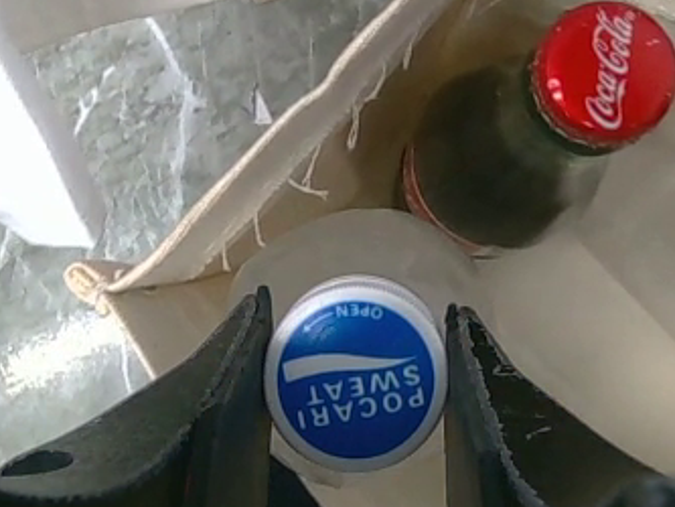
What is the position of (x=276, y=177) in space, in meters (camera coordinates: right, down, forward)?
(-0.014, -0.018, 0.188)

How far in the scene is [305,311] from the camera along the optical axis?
124 mm

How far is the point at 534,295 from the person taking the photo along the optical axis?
0.42 meters

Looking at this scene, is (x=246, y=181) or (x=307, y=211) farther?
(x=307, y=211)

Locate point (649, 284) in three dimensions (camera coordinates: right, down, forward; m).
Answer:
(0.159, 0.016, 0.394)

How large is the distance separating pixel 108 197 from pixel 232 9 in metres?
0.12

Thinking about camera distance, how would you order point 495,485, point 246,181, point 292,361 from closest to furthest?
1. point 495,485
2. point 292,361
3. point 246,181

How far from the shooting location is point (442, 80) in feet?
0.77

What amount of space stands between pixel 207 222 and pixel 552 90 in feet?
0.26

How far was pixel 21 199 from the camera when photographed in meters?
0.14

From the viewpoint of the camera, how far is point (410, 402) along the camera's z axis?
0.315 ft

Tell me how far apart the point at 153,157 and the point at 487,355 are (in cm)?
34.0

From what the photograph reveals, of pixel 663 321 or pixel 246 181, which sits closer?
pixel 246 181

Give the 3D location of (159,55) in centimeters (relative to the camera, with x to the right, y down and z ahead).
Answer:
(-9.6, -10.7, 43.3)

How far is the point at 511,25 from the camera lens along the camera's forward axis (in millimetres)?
211

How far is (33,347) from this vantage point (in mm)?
433

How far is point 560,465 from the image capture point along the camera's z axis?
76 mm

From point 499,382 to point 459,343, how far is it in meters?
0.02

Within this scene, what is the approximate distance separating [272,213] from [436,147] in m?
0.06

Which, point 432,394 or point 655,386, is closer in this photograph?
point 432,394

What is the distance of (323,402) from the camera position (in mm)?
97

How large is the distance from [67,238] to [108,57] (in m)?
0.31

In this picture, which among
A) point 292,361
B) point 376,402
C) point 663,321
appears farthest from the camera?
point 663,321
